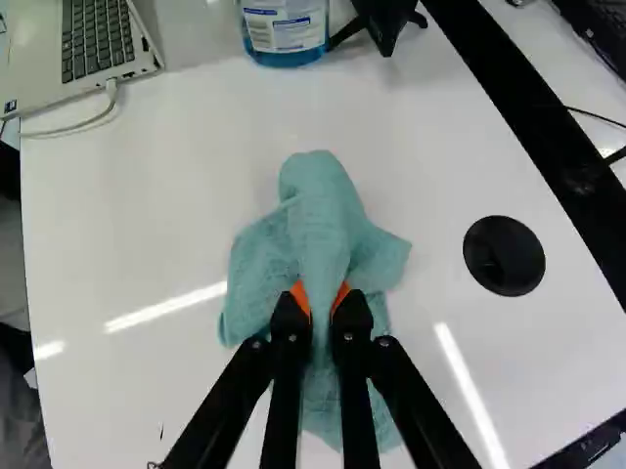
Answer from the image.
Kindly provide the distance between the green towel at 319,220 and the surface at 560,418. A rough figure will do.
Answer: Roughly 12 inches in a straight line.
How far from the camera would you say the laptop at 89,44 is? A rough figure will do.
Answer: The camera is 12 inches from the laptop at 89,44.
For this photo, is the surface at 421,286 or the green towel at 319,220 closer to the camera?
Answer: The green towel at 319,220 is closer.
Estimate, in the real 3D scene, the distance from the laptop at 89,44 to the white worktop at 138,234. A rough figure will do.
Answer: Best guess: 12 inches.
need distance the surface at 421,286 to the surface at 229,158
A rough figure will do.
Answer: They're about 10 inches apart.
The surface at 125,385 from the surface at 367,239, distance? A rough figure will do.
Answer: Close to 10 inches.
